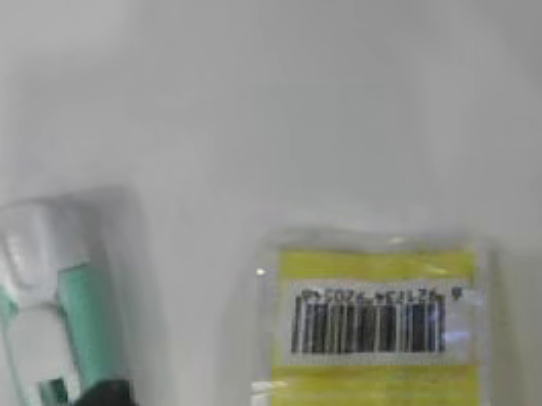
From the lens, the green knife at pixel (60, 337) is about 16.7 cm away.
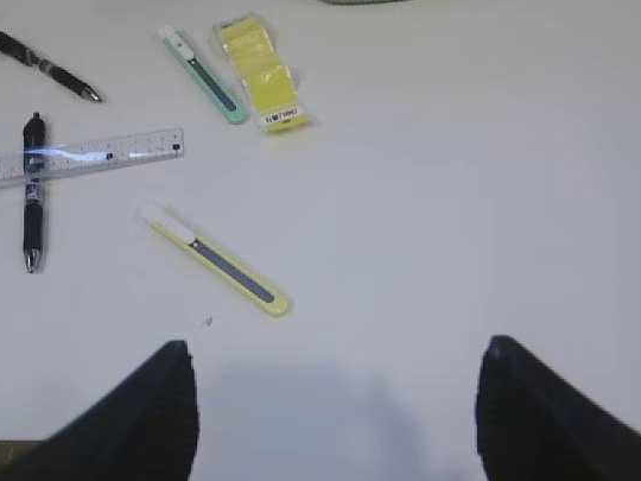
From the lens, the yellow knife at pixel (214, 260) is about 39.0 cm away.
